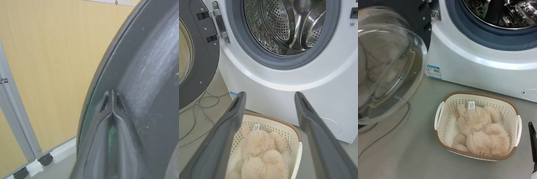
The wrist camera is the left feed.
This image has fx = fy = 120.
depth to the wall panel located at (44, 62):
548 mm
the spot at (7, 172) camera distance:
630 mm
camera range to the spot at (30, 22):
479 mm
the spot at (39, 102) depth estimate:
597 mm
farther from viewpoint the spot at (63, 111) vs the spot at (89, 24):
the spot at (63, 111)
the spot at (10, 17) z distance from camera:
452 mm
direct distance the wall panel located at (44, 62)–the spot at (89, 24):
258 mm
